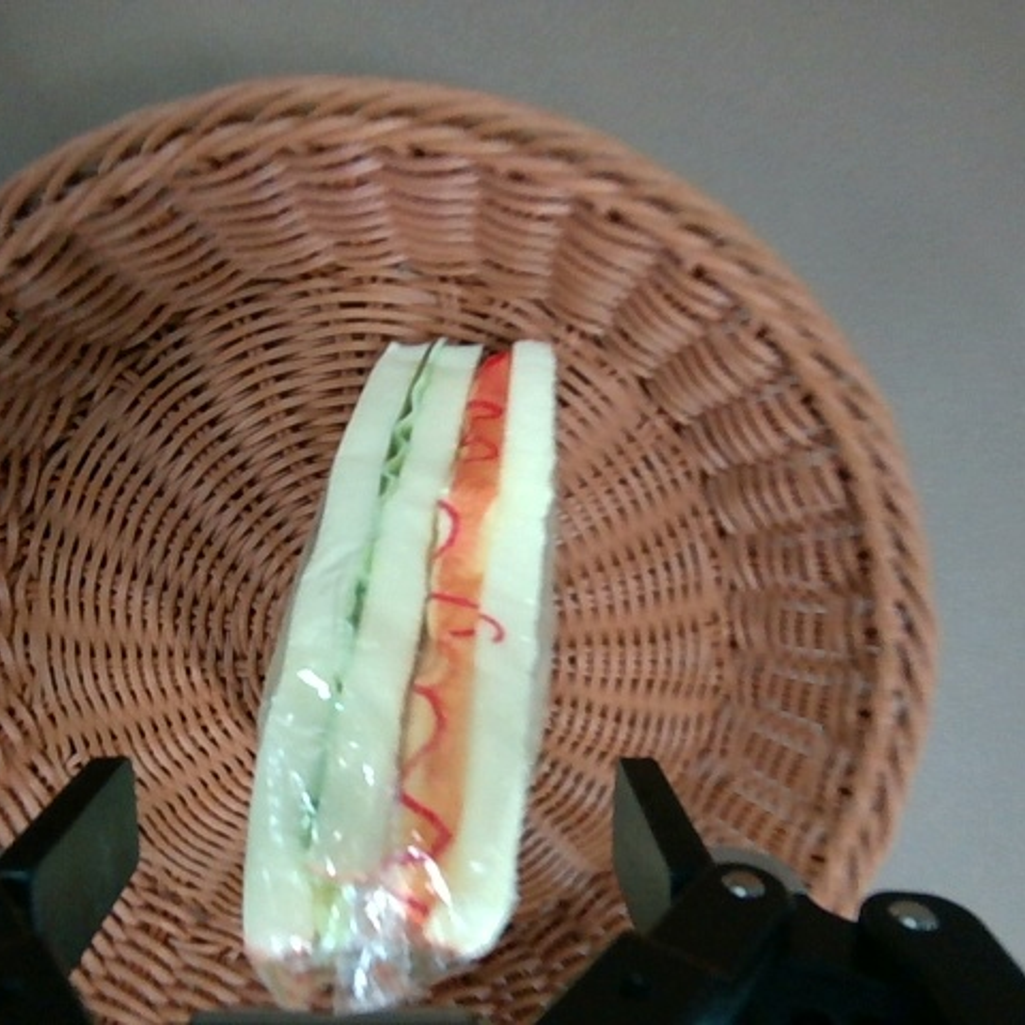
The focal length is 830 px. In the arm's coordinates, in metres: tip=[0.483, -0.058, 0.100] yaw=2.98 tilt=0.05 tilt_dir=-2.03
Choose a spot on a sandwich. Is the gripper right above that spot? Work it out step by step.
Sandwich: at (417, 660)
Where the gripper would land: (393, 788)
Offset right in the picture ≈ 0.005 m
Offset up in the picture ≈ 0.025 m
Picture right, in the arm's axes = (cos(yaw), sin(yaw)) = (cos(2.98), sin(2.98)) = (-0.987, 0.161)
Picture up, in the arm's axes = (-sin(yaw), cos(yaw)) = (-0.161, -0.987)
Move = offset right × picture right + offset up × picture up = 0.005 × (-0.987, 0.161) + 0.025 × (-0.161, -0.987) = (-0.009, -0.024) m
New position = tip + move = (0.483, -0.058) + (-0.009, -0.024) = (0.474, -0.082) m
Distance to move = √((-0.009)² + (-0.024)²) = 0.026 m
Lined up (within 0.02 m)? 0.026 ≥ 0.02, so no
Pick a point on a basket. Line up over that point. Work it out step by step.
Basket: at (43, 537)
Where the gripper would land: (393, 788)
Offset right in the picture ≈ -0.111 m
Offset up in the picture ≈ 0.038 m
Picture right, in the arm's axes = (cos(yaw), sin(yaw)) = (cos(2.98), sin(2.98)) = (-0.987, 0.161)
Picture up, in the arm's axes = (-sin(yaw), cos(yaw)) = (-0.161, -0.987)
Move = offset right × picture right + offset up × picture up = -0.111 × (-0.987, 0.161) + 0.038 × (-0.161, -0.987) = (0.103, -0.055) m
New position = tip + move = (0.483, -0.058) + (0.103, -0.055) = (0.586, -0.113) m
Distance to move = √(0.103² + (-0.055)²) = 0.117 m
Lined up to begin with (within 0.02 m)? 0.117 ≥ 0.02, so no
